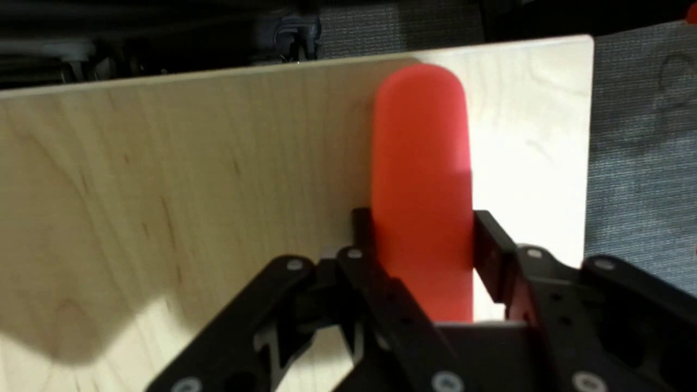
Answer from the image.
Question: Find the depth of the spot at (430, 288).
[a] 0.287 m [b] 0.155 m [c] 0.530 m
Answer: b

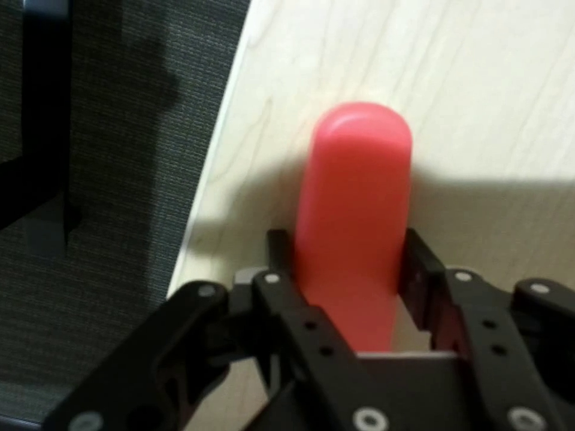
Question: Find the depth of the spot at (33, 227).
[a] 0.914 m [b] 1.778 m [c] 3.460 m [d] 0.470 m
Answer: a

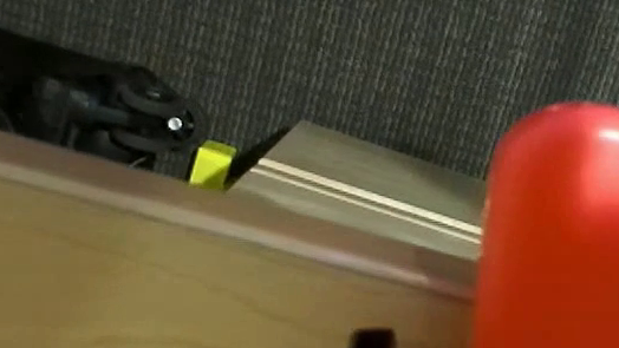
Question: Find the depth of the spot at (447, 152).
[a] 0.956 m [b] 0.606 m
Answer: a

